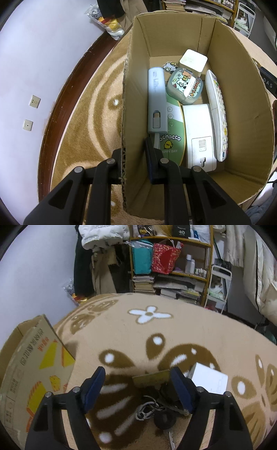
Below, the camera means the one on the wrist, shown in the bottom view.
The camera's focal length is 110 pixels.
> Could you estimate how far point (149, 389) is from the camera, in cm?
14.0 cm
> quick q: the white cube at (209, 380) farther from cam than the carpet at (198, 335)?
No
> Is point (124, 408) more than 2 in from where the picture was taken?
Yes
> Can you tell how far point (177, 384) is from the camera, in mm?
86 mm
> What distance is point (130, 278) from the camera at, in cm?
90.6 cm
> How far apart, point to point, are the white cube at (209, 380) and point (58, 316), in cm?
121.5 cm
